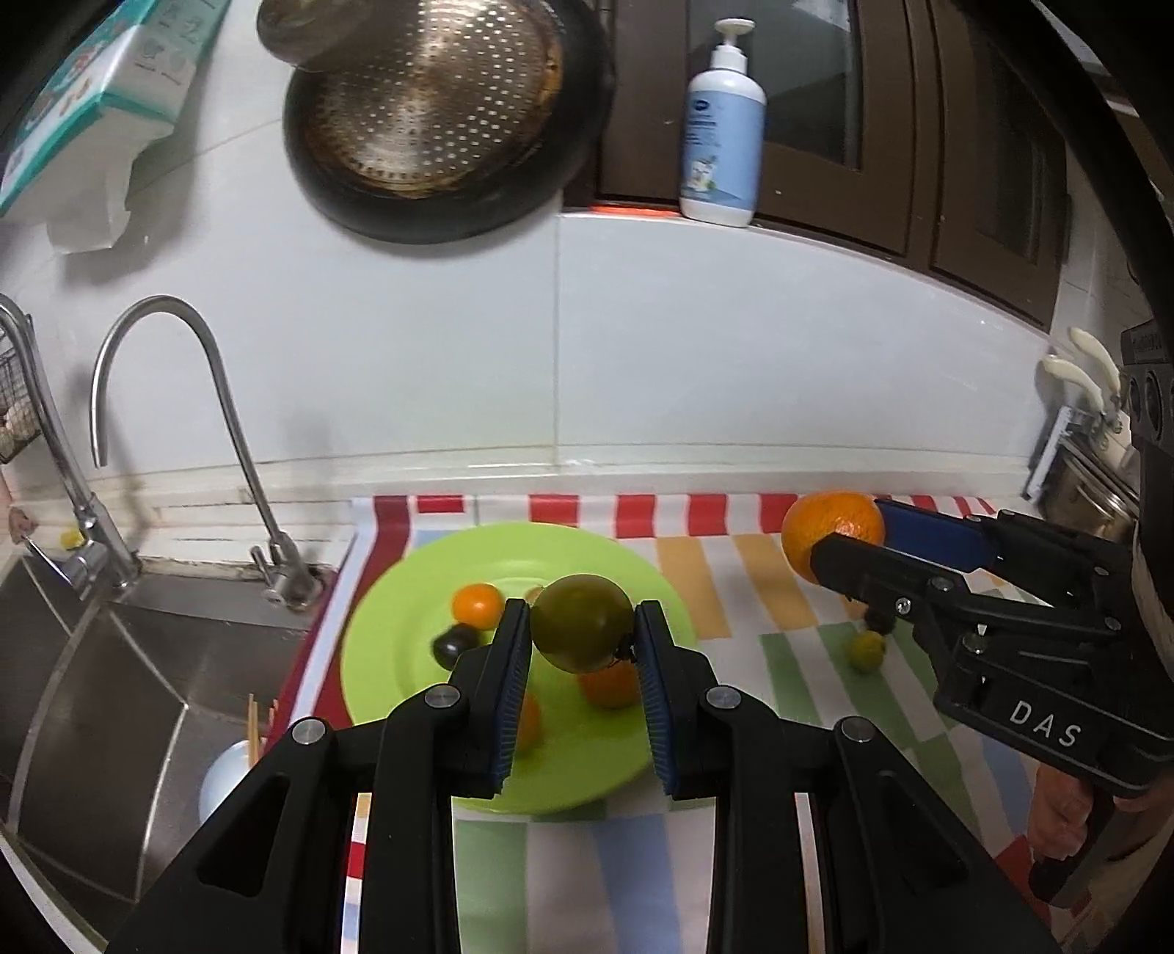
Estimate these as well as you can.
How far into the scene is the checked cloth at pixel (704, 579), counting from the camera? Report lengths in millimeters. 329 millimeters.
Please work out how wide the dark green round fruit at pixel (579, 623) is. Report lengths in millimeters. 24 millimeters.
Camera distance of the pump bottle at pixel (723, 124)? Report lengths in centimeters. 22.6 centimeters.
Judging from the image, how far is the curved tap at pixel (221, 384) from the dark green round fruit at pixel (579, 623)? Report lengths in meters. 0.260 meters.
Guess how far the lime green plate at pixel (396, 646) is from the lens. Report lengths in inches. 10.0 inches.
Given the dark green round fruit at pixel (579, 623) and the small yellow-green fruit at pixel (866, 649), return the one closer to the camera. The dark green round fruit.
